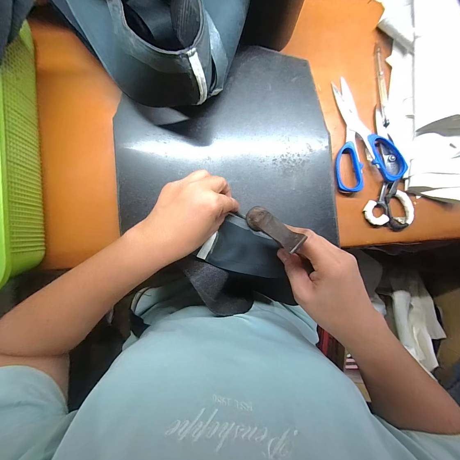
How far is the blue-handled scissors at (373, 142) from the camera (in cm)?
35.0
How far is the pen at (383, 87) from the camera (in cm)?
35.9
